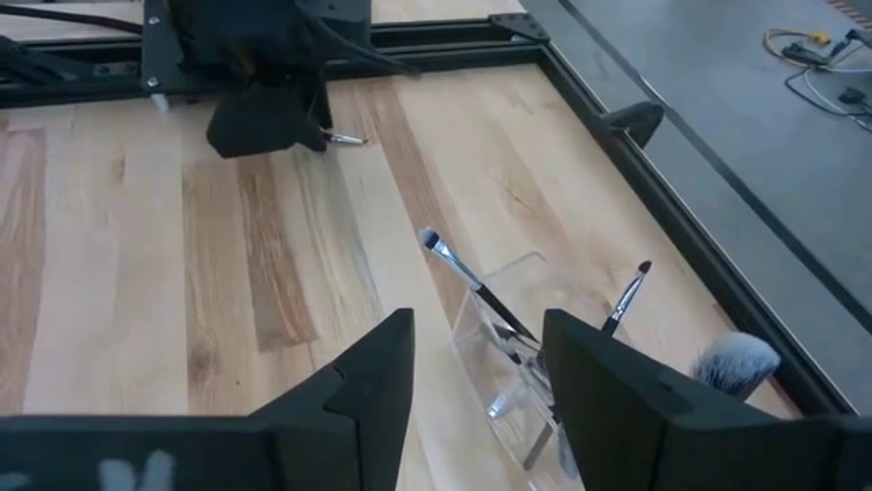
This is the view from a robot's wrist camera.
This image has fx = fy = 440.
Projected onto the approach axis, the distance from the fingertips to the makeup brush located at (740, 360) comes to 3 in.
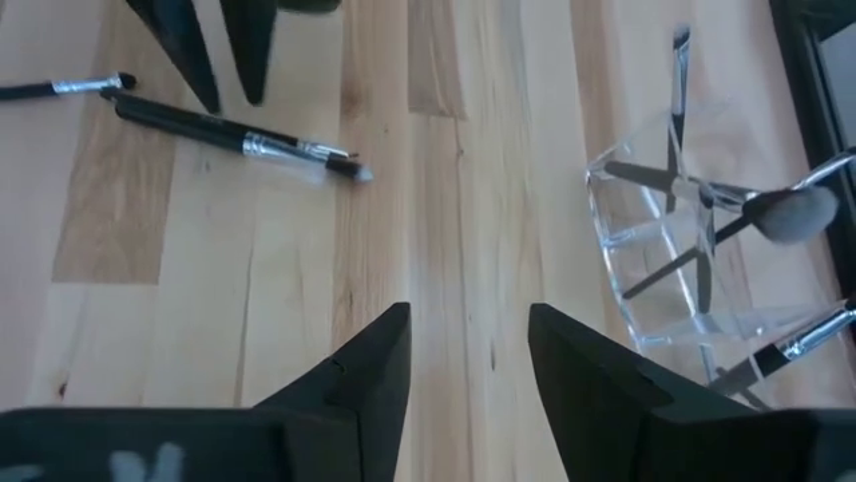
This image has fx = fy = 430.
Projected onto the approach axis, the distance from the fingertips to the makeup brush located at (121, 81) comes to 6 in.
